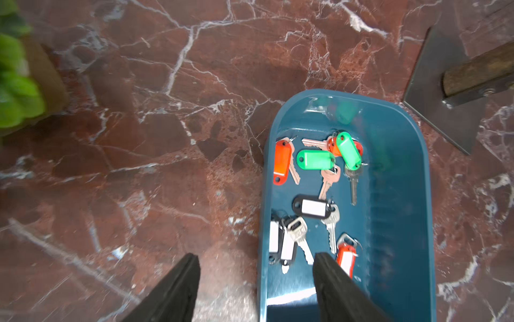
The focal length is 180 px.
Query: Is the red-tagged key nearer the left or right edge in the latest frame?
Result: Right.
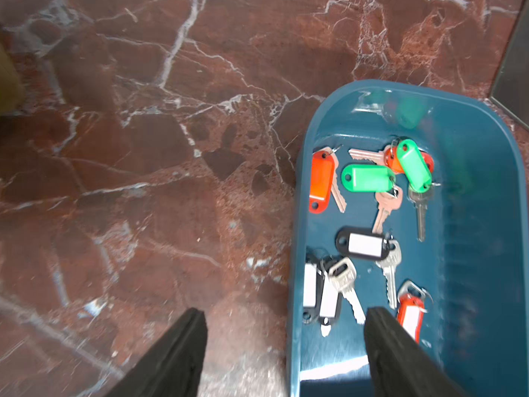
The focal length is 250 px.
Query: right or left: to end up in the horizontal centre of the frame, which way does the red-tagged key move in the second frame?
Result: Left.
